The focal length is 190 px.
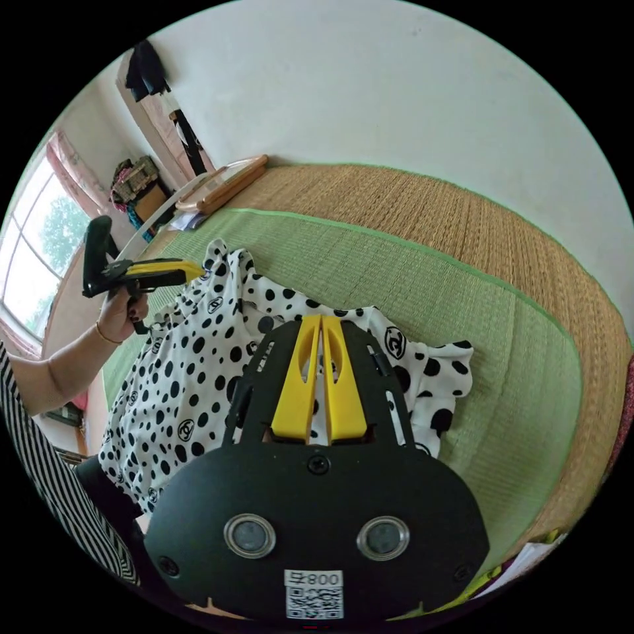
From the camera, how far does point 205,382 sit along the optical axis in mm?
241

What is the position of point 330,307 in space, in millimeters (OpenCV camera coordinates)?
(17, -21, 249)

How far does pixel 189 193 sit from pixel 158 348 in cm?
74.5

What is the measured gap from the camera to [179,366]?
0.270 metres

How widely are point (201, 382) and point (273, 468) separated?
265 millimetres

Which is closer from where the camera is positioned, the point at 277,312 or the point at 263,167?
the point at 277,312

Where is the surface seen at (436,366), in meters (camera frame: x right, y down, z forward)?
(0.120, 0.044, 0.163)

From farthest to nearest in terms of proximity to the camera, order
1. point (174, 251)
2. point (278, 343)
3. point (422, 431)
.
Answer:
point (174, 251) → point (422, 431) → point (278, 343)

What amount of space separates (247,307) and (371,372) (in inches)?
9.74

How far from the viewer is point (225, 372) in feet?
0.778

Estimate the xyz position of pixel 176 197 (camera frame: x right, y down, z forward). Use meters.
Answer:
(-0.689, -0.608, 0.618)

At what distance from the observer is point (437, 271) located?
8.99 inches

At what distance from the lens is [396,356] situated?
18.3 centimetres

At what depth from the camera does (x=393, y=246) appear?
26.6 cm

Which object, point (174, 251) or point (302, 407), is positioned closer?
point (302, 407)

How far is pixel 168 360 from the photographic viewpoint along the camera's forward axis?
0.282 meters

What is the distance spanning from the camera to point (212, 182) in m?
0.575

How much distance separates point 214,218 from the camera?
1.596ft

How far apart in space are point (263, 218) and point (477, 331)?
1.547 feet

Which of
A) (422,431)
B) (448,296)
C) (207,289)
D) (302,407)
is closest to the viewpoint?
(302,407)

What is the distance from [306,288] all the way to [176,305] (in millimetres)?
299

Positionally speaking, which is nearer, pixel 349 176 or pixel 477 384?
pixel 477 384

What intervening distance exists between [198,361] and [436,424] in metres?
0.336
